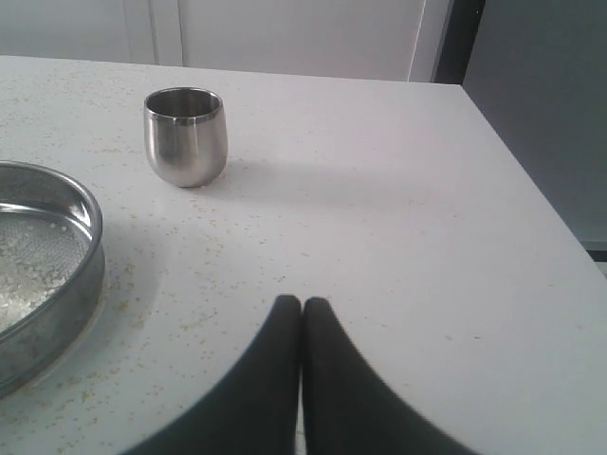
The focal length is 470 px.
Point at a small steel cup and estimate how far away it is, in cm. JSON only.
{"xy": [186, 133], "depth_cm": 40.9}
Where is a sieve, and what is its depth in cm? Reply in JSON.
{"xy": [51, 251], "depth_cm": 36.4}
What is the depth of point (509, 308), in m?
0.35
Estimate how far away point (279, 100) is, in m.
0.64
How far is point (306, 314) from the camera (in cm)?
10.3
